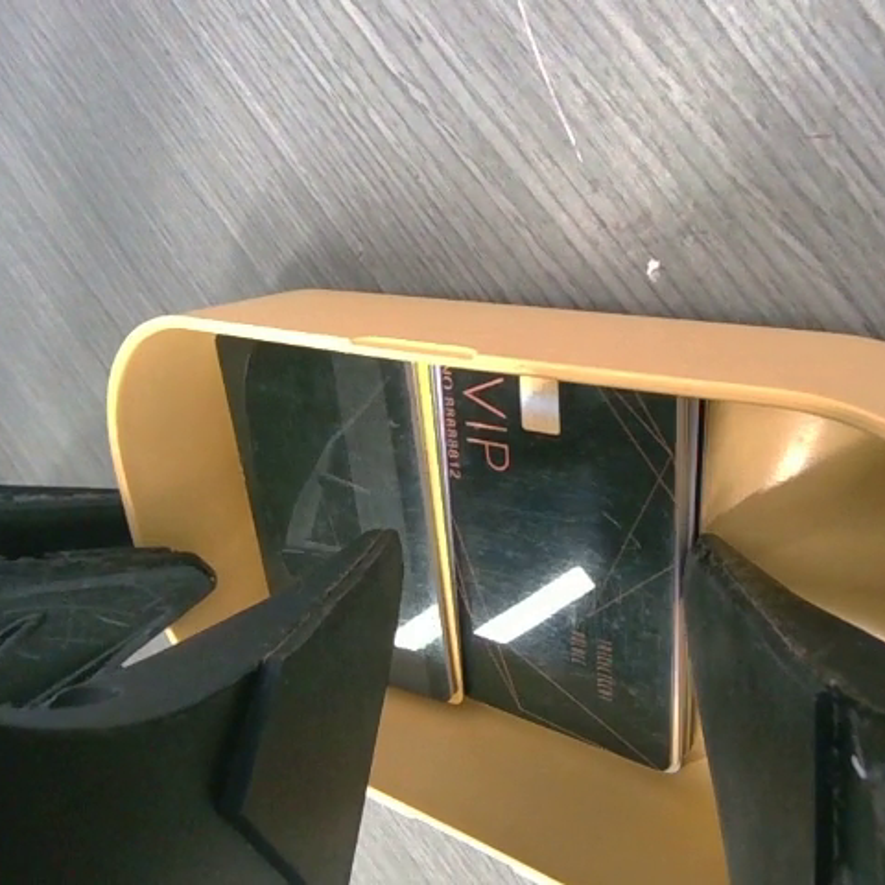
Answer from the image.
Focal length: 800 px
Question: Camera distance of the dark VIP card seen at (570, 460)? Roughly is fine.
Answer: 15 cm

